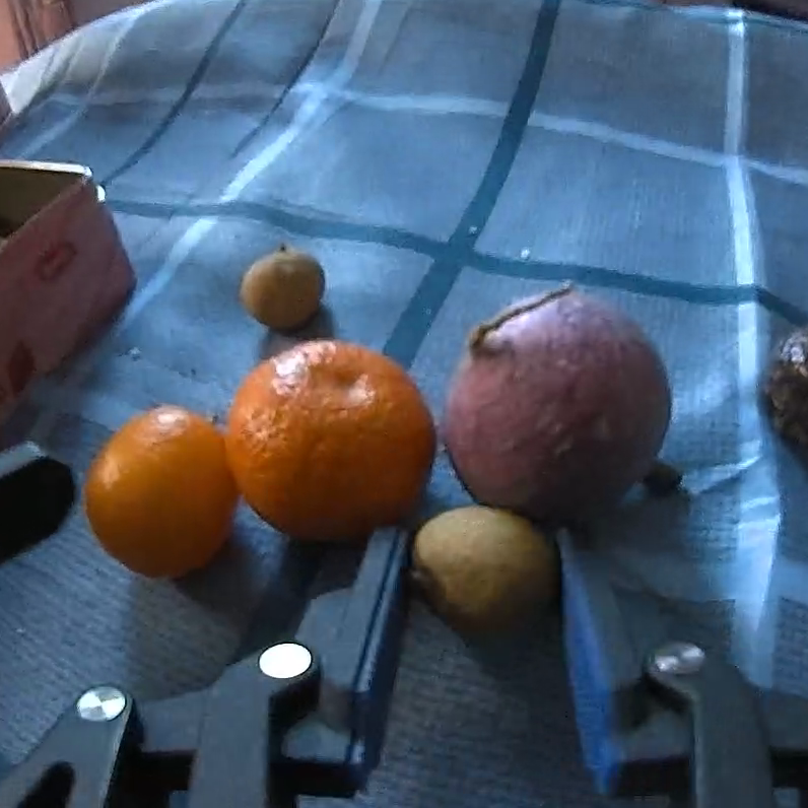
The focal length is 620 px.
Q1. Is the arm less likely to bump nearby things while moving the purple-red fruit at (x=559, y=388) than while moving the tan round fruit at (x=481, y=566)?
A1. no

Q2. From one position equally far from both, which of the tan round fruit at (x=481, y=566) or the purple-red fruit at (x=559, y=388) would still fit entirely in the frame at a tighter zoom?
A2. the tan round fruit

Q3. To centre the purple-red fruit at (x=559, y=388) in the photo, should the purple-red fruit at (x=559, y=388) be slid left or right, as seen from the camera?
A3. left

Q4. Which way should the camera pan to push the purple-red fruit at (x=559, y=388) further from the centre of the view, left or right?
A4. left

